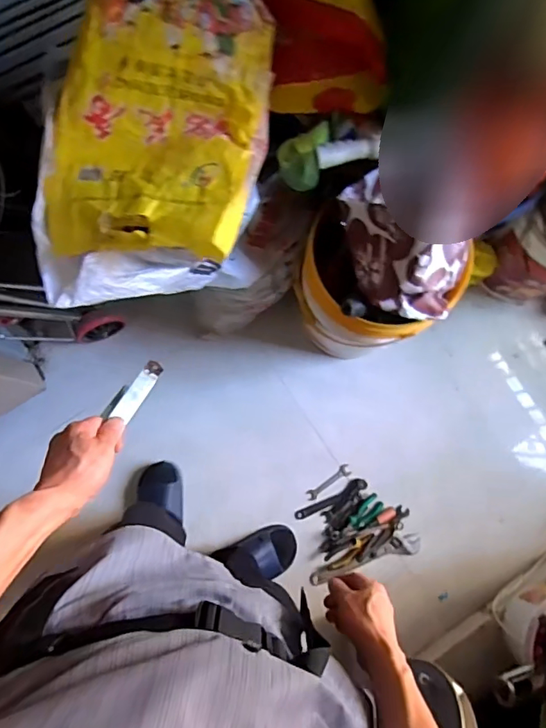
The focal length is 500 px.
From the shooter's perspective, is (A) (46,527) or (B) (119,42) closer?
(A) (46,527)

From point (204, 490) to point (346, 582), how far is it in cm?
81.4

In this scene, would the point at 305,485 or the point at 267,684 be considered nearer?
the point at 267,684

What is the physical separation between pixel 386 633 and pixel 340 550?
0.730m

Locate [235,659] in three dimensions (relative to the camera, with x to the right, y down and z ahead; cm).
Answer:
(-2.4, 18.3, 31.4)

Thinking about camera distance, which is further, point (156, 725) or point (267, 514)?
point (267, 514)

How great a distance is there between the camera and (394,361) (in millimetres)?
1389

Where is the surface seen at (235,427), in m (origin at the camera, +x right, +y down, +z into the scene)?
(-0.107, 0.182, 1.447)

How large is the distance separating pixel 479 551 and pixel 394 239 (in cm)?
92.3

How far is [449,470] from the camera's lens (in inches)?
52.02

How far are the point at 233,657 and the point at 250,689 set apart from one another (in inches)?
0.92

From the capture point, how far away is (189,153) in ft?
2.364

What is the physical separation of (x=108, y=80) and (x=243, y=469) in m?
1.014

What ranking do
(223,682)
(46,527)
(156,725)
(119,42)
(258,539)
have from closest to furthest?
(156,725) → (223,682) → (46,527) → (119,42) → (258,539)

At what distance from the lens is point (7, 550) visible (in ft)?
1.442

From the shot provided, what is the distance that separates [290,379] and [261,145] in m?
0.774

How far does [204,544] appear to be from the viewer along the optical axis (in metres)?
1.374

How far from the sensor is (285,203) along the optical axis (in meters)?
1.022

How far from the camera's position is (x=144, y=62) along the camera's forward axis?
0.681m

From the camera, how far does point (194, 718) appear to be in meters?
0.258

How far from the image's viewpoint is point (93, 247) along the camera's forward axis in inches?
28.50

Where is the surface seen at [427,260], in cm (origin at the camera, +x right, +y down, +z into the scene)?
(24.6, -16.6, 80.2)

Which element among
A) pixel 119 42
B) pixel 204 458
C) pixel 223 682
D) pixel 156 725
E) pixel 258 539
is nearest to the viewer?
pixel 156 725
